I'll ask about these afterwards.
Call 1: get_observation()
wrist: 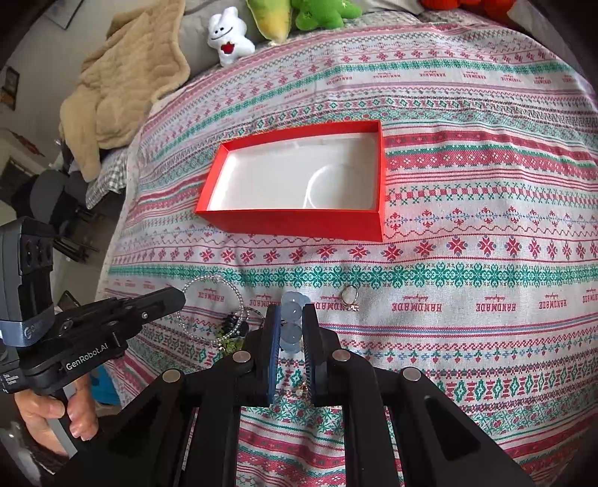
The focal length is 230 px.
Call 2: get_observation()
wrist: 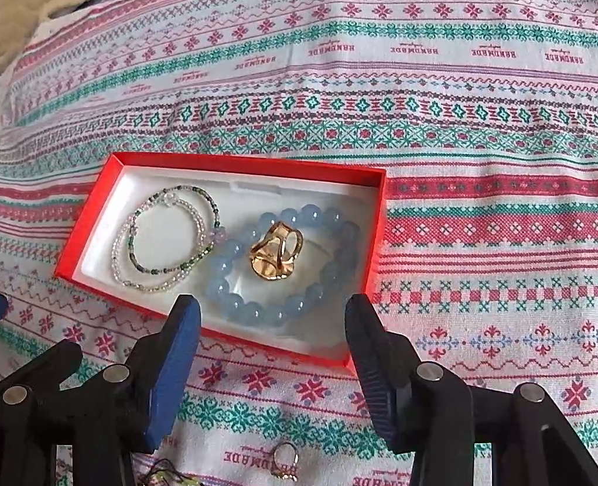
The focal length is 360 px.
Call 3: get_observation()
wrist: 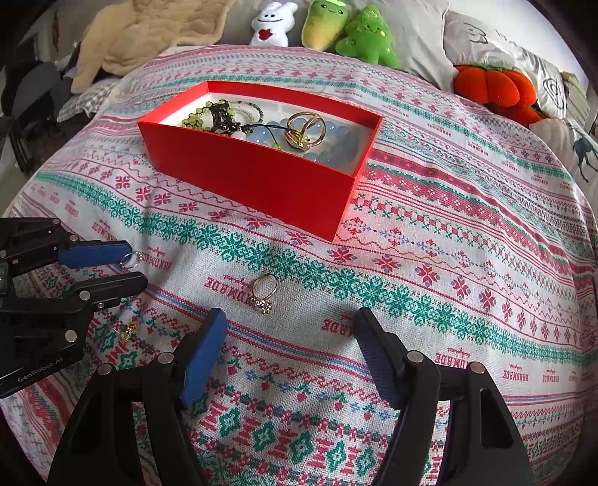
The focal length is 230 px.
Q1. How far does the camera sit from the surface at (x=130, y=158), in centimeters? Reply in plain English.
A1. Measured from the camera, the surface at (x=130, y=158) is 17.2 centimetres away.

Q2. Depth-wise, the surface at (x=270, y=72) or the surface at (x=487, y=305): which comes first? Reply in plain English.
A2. Of the surface at (x=270, y=72) and the surface at (x=487, y=305), nearest the camera position is the surface at (x=487, y=305).

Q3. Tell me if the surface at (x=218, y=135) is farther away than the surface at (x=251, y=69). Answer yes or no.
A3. no

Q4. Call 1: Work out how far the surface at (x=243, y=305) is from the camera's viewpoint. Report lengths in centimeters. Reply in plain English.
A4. Measured from the camera, the surface at (x=243, y=305) is 23.0 centimetres away.

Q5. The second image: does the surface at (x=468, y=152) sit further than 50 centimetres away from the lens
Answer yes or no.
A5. no

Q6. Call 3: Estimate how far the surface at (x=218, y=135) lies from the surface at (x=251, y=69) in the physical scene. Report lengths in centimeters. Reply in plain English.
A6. The real-world distance between the surface at (x=251, y=69) and the surface at (x=218, y=135) is approximately 32.3 centimetres.

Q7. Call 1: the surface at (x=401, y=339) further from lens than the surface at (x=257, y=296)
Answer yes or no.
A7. no

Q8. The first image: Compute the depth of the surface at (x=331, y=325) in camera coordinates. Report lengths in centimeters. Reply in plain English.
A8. In camera coordinates, the surface at (x=331, y=325) has a depth of 18.7 centimetres.

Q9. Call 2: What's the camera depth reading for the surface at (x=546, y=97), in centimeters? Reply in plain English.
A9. Relative to the camera, the surface at (x=546, y=97) sits at a depth of 21.8 centimetres.

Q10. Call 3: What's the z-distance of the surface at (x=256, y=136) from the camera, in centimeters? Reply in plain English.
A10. From the lens, the surface at (x=256, y=136) is about 14.5 centimetres away.

